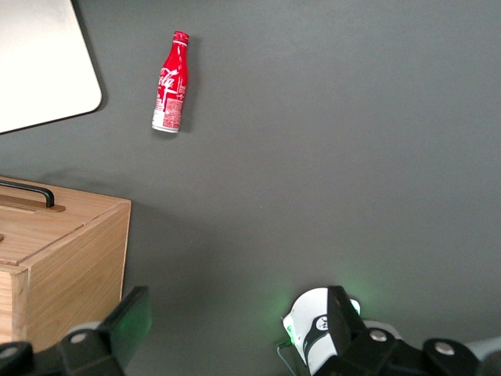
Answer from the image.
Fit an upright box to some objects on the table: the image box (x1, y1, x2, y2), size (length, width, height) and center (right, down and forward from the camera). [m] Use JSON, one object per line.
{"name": "red coca-cola bottle", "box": [152, 31, 189, 132], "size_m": [0.186, 0.051, 0.043], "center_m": [-0.149, -0.205, 0.592]}

